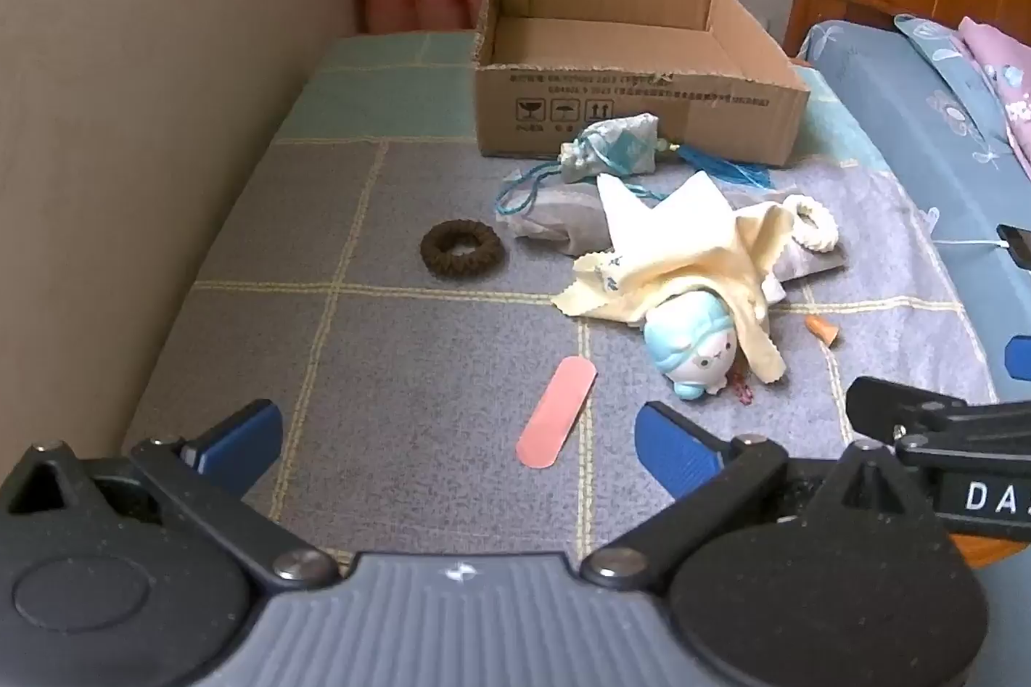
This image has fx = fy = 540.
Compared to the tassel, is the brown scrunchie at (462, 254) more to the left or to the right in this photo? Left
Look at the pink strip: is the tassel to its left or its right in the photo? Right
To get to the orange earplug in this view, which way must the open cardboard box at (640, 109) slide, left or right? Right
Imagine someone sliding the brown scrunchie at (462, 254) over to the cream scrunchie at (818, 225). Right or left, in the image? Right
which direction does the yellow cloth at (683, 261) need to be dragged to reach the brown scrunchie at (462, 254), right or left? Left
To get to the brown scrunchie at (462, 254), does the open cardboard box at (640, 109) need to travel up or down in the frame? Down
